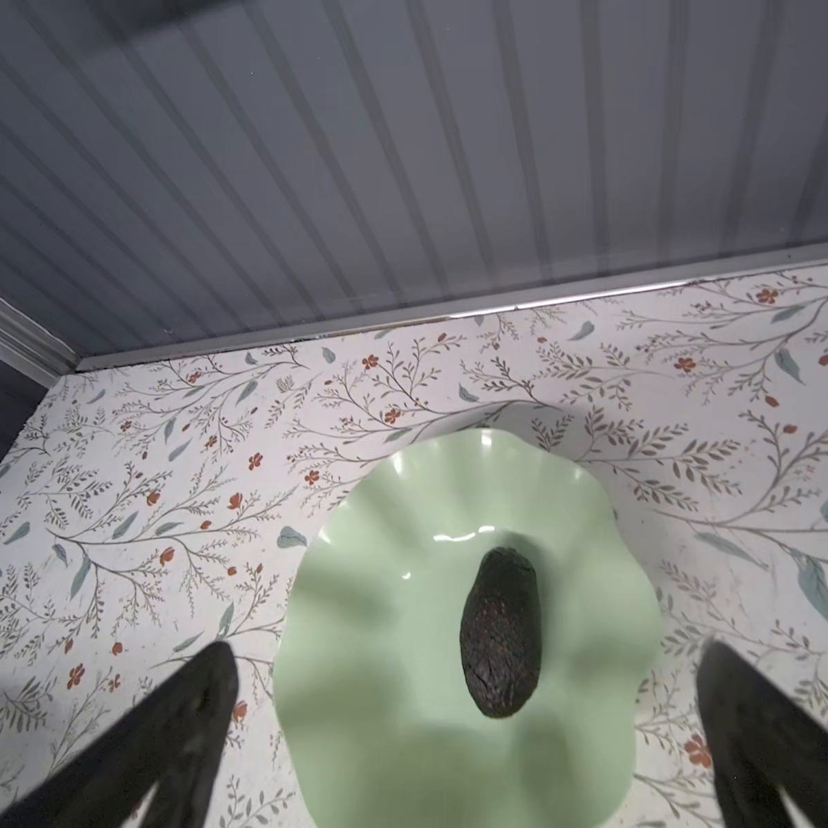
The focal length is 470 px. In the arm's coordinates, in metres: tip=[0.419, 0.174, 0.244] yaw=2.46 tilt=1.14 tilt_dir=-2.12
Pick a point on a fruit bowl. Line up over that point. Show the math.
Fruit bowl: at (375, 646)
Going straight down, the gripper lands at: (566, 737)
Error right in the image ≈ -0.127 m
Error up in the image ≈ 0.055 m
Image right, in the arm's axes = (cos(yaw), sin(yaw)) = (cos(2.46), sin(2.46)) = (-0.777, 0.630)
Image up, in the arm's axes = (-sin(yaw), cos(yaw)) = (-0.630, -0.777)
Move = error right * image right + error up * image up = -0.127 * (-0.777, 0.630) + 0.055 * (-0.630, -0.777) = (0.064, -0.123) m
Goal = tip + move = (0.419, 0.174) + (0.064, -0.123) = (0.483, 0.051) m
Distance to move = sqrt(0.064^2 + (-0.123)^2) = 0.139 m
Lined up before moving (within 0.02 m)? 0.139 >= 0.02, so no
